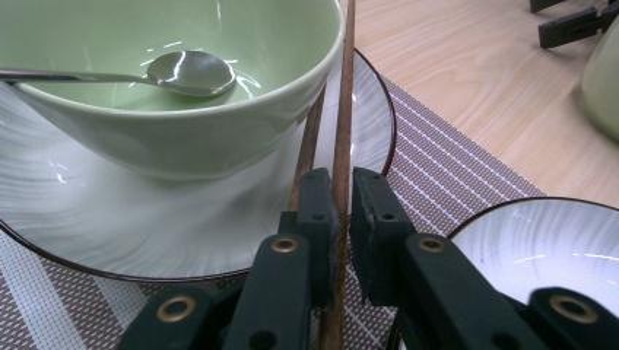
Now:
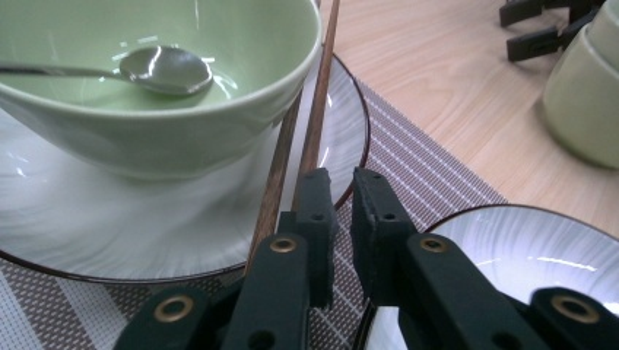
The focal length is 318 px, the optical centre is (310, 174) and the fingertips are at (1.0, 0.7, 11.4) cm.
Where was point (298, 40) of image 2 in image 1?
[319, 37]
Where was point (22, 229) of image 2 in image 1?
[63, 230]
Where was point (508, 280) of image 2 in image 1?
[551, 279]
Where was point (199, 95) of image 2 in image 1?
[223, 96]
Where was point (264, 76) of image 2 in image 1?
[287, 74]
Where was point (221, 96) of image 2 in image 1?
[244, 96]
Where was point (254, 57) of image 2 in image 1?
[276, 56]
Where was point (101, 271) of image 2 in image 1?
[135, 270]
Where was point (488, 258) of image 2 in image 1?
[528, 255]
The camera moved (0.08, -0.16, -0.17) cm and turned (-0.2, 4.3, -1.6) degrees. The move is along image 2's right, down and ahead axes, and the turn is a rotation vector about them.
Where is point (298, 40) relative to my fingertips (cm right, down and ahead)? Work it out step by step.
Match in image 1: (319, 37)
Lens distortion: small
Corrected for the turn = (319, 37) rotated by (0.2, -4.3, 1.6) degrees = (299, 36)
Shift in y = 36 − 40 = -4 px, too small to triangulate
Depth by eye ≈ 13.8 cm
Right of the camera = (x − centre x) × depth ÷ focal length = (298 − 310) × 13.8 ÷ 318 = -0.5 cm
Down from the camera = (y − centre y) × depth ÷ focal length = (40 − 174) × 13.8 ÷ 318 = -5.8 cm
Offset = (right, down, depth) − fingertips = (-0.5, -5.8, 13.8) − (1.0, 0.7, 11.4) = (-1.5, -6.5, 2.4) cm
Between the fingers? no
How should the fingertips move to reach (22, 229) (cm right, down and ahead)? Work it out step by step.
Match in image 1: (63, 230)
Lens distortion: small
Corrected for the turn = (63, 230) rotated by (0.2, -4.3, 1.6) degrees = (21, 225)
Shift in y = 225 − 229 = -4 px, too small to triangulate
Depth by eye ≈ 11.0 cm
Right of the camera = (x − centre x) × depth ÷ focal length = (22 − 310) × 11.0 ÷ 318 = -10.0 cm
Down from the camera = (y − centre y) × depth ÷ focal length = (229 − 174) × 11.0 ÷ 318 = 1.9 cm
Offset = (right, down, depth) − fingertips = (-10.0, 1.9, 11.0) − (1.0, 0.7, 11.4) = (-11.0, 1.2, -0.4) cm
Between the fingers? no
